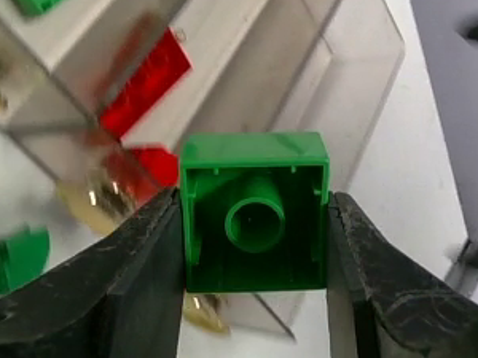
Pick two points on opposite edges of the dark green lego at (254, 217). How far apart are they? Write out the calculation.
True span ≈ 3.7 cm
Endpoints: (254, 134), (254, 290)
Apparent span = 290 - 134 = 156 px
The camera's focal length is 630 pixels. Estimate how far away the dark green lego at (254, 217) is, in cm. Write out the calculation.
Depth = focal length · true span / apparent span = 630 · 3.7 / 156 = 14.9 cm
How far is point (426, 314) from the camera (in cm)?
7.5
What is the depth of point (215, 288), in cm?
14.6
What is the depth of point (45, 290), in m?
0.09
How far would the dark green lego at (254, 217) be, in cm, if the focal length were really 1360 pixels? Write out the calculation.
Depth = focal length · true span / apparent span = 1360 · 3.7 / 156 = 32.3 cm
